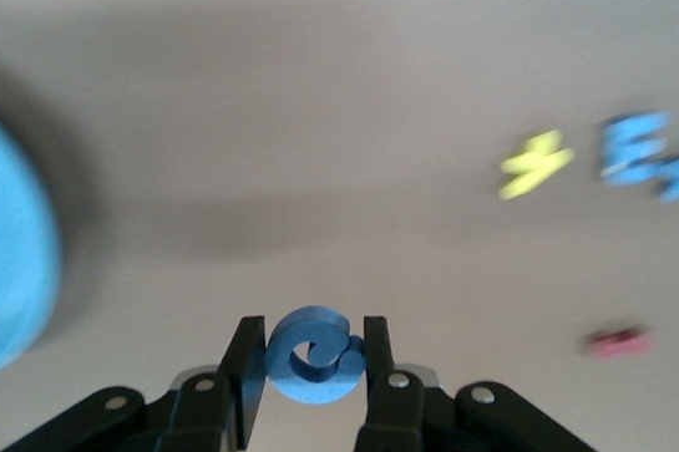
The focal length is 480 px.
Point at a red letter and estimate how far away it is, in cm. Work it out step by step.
Pixel: (616, 340)
Opposite edges: (582, 346), (648, 336)
Apparent size = sqrt((648 - 582)^2 + (346 - 336)^2) = 67 px
True size ≈ 4.3 cm
Depth = focal length * true size / apparent size = 480 * 4.3 / 67 = 30.8 cm
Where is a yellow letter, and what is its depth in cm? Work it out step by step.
Pixel: (537, 164)
Opposite edges: (502, 184), (561, 141)
Apparent size = sqrt((561 - 502)^2 + (184 - 141)^2) = 73 px
True size ≈ 3.8 cm
Depth = focal length * true size / apparent size = 480 * 3.8 / 73 = 25.0 cm
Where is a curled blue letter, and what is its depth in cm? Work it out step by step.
Pixel: (312, 360)
Opposite edges: (314, 306), (314, 404)
Apparent size = 404 - 306 = 98 px
True size ≈ 3.0 cm
Depth = focal length * true size / apparent size = 480 * 3.0 / 98 = 14.7 cm
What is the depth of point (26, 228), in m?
0.253
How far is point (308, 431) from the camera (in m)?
0.328
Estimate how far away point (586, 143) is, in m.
0.260
